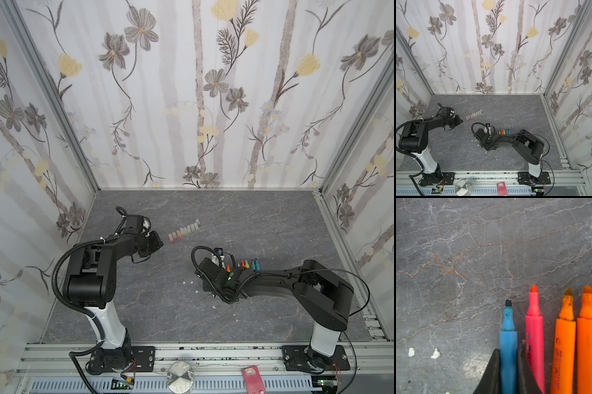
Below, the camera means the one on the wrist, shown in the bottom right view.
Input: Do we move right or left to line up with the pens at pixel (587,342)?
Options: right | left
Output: right
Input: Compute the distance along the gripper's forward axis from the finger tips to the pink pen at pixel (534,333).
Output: 0.7 cm
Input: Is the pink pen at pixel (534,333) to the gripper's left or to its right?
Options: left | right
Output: right
